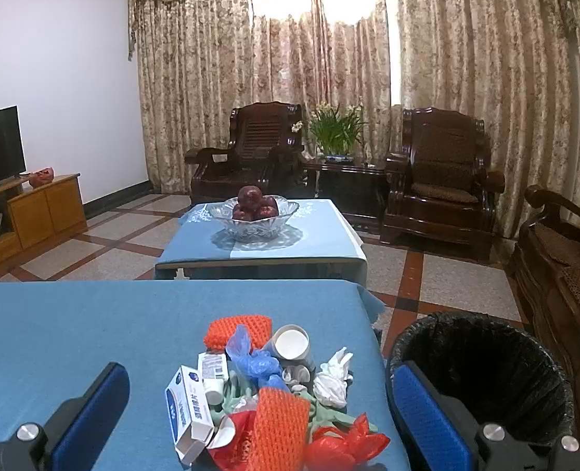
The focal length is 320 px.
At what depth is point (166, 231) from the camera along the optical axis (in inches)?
102.32

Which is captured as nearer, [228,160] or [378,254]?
[378,254]

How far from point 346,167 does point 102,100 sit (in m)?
2.93

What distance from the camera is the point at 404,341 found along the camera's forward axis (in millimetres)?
465

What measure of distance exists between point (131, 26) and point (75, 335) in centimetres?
432.2

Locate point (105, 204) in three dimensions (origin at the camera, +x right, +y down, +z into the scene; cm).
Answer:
(-217.6, -43.9, 336.4)

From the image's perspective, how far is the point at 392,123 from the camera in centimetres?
259.3

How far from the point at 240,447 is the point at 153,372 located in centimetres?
23.8

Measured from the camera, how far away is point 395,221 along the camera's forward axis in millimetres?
2097

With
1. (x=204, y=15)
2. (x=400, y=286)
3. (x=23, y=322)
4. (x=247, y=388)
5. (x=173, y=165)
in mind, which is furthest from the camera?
(x=173, y=165)

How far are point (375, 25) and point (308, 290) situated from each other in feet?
8.83

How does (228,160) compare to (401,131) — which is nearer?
(401,131)

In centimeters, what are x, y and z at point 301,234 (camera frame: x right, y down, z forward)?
(3.5, -0.3, 98.2)

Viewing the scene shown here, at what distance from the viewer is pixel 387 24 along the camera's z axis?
7.478 ft

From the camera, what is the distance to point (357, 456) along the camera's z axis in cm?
28.0

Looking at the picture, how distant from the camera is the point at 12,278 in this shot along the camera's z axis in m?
1.81

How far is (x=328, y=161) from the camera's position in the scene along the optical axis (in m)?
2.39
